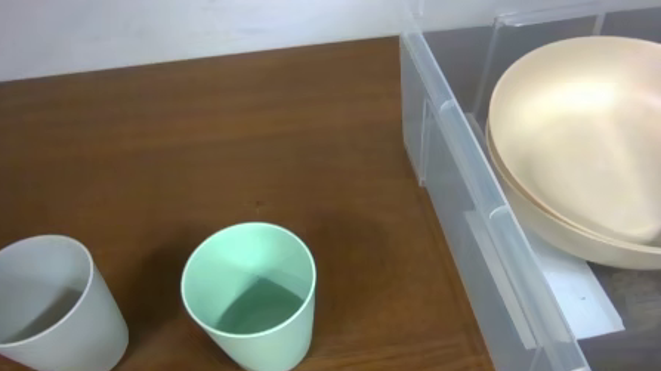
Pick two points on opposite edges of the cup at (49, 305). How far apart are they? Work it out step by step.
Real size ≈ 7.7 cm
Edges: (24, 364), (77, 241)
Apparent size = sqrt((77 - 24)^2 + (364 - 241)^2) = 134 px
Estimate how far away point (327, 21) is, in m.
0.54
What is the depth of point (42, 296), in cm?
32.5
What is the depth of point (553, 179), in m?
0.40
